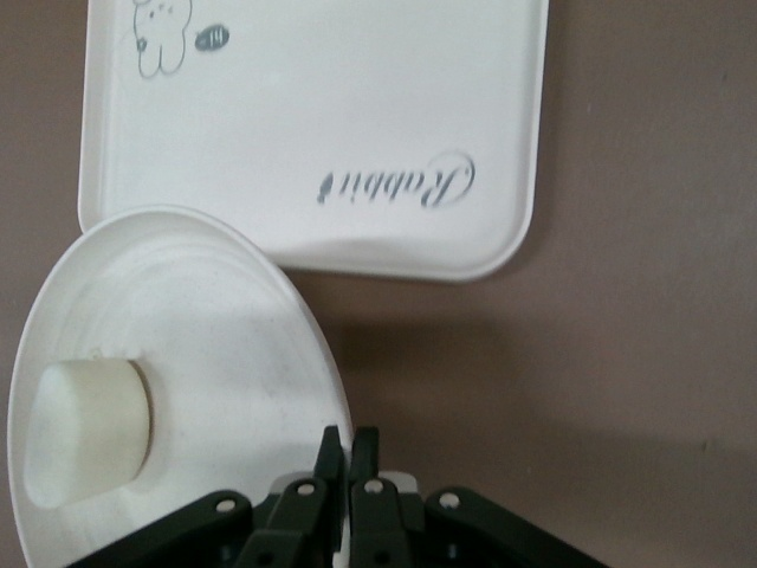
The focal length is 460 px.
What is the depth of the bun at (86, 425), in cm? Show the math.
Actual size ~ 5.9 cm
Opposite edges: (86, 360), (86, 498)
Apparent size = 498 - 360 = 138 px
Distance = focal length * actual size / apparent size = 460 * 5.9 / 138 = 19.7 cm
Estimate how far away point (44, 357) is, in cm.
22.4
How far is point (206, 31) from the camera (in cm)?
28.5
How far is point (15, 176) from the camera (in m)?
0.37
